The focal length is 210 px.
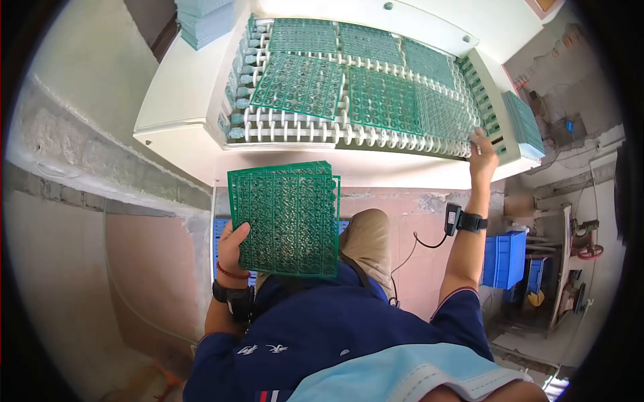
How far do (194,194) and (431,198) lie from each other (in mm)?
1575

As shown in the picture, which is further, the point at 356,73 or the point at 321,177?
the point at 356,73

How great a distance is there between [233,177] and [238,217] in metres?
0.066

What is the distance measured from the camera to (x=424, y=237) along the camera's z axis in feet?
4.266

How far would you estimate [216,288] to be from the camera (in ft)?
1.062

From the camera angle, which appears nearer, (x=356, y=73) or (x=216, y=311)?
(x=216, y=311)

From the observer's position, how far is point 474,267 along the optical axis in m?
0.305

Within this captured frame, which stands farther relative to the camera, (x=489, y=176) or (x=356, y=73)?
(x=356, y=73)

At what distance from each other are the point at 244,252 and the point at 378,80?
451 millimetres

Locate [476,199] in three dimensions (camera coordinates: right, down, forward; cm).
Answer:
(32.0, 1.2, 32.2)

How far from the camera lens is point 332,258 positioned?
31.4cm

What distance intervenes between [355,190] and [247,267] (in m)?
1.053

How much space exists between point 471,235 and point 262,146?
0.440 m

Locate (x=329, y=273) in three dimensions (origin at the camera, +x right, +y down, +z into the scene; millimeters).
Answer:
(22, 130, 318)

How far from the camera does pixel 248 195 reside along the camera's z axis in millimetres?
317

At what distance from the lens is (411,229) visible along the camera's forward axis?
4.223 feet

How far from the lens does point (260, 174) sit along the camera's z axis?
1.031 ft

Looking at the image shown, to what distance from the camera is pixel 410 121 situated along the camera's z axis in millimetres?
388

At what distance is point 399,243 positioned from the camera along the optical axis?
1.283m

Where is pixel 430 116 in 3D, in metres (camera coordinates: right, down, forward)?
(0.260, -0.177, 0.393)

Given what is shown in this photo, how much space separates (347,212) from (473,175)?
3.442 feet
